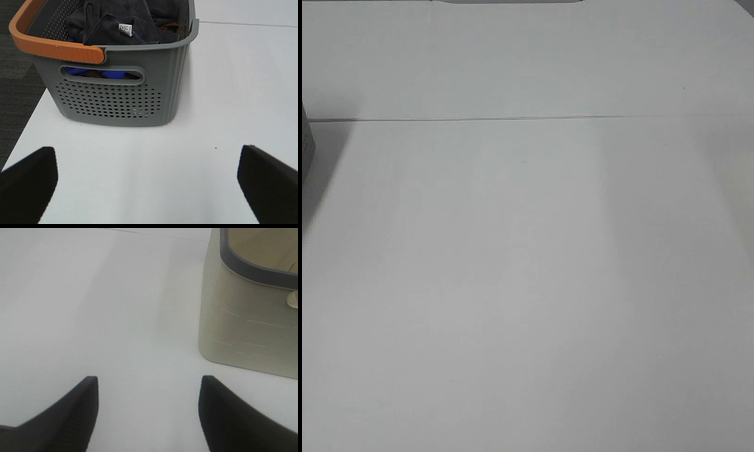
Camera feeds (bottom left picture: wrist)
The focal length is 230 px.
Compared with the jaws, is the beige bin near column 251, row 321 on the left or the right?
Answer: Easy: right.
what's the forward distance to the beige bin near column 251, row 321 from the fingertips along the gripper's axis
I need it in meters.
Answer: It's 0.184m.
